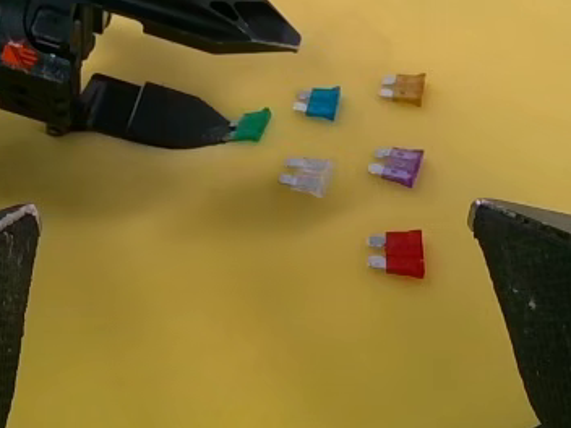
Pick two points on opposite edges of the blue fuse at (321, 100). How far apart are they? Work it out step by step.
Actual size ≈ 1.8 cm
Edges: (297, 96), (337, 104)
Size in pixels = √((337 - 297)² + (104 - 96)²) = 41 px
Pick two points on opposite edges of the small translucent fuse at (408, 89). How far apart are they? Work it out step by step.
Actual size ≈ 1.8 cm
Edges: (382, 89), (424, 89)
Size in pixels = 424 - 382 = 42 px
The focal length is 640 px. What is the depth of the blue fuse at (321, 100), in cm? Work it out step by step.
Depth = focal length × actual size / size in pixels = 640 × 1.8 / 41 = 28.1 cm
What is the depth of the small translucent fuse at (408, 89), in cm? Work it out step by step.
Depth = focal length × actual size / size in pixels = 640 × 1.8 / 42 = 27.4 cm
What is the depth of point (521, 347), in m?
0.090
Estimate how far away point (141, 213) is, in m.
0.249
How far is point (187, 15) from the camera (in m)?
0.210
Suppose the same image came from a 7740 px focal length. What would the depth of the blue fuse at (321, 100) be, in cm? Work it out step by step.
Depth = focal length × actual size / size in pixels = 7740 × 1.8 / 41 = 339.8 cm
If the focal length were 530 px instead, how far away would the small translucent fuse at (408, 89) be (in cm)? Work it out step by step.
Depth = focal length × actual size / size in pixels = 530 × 1.8 / 42 = 22.7 cm
